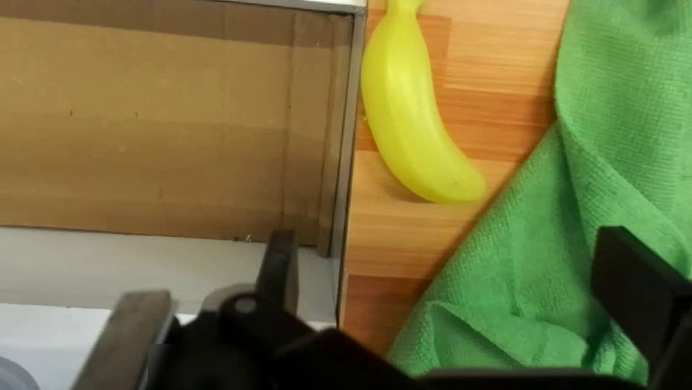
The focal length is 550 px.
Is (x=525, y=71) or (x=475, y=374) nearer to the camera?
(x=475, y=374)

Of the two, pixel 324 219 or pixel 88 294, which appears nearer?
pixel 88 294

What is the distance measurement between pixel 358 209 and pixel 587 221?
0.092m

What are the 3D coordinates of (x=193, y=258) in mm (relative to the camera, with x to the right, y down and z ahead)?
(-91, 38, 331)

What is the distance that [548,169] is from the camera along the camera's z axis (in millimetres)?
219

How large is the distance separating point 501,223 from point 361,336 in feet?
0.271

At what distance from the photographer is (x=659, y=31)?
7.87 inches

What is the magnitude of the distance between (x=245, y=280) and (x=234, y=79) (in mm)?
118

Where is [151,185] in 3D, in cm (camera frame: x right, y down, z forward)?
(-12.2, -0.6, 34.7)

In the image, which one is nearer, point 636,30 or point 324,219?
point 636,30

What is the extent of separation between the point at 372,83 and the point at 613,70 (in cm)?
9.5

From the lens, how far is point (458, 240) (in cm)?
23.8

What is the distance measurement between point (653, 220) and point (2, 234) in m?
0.357

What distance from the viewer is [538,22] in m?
0.226

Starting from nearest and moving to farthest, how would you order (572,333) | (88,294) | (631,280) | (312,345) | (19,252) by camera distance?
(312,345)
(631,280)
(572,333)
(88,294)
(19,252)

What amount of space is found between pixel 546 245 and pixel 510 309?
0.031 meters

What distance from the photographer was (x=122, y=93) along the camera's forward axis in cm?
32.7

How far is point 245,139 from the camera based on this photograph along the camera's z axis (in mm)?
339

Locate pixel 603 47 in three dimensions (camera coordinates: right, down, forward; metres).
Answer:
(0.099, -0.057, 0.209)

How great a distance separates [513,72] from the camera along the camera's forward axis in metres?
0.232

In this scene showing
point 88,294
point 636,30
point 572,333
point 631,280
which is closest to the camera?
point 631,280

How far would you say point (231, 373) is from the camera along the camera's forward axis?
115mm

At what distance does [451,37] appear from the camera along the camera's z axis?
8.94 inches
